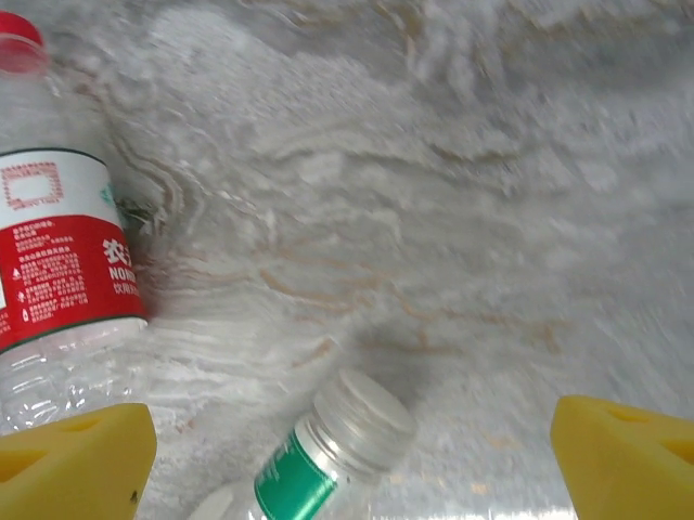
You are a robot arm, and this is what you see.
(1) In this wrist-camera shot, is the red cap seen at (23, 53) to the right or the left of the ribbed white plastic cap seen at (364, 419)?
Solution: left
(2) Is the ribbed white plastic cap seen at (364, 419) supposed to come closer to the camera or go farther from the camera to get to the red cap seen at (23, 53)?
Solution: farther
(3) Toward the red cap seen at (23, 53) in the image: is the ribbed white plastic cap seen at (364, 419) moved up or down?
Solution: up
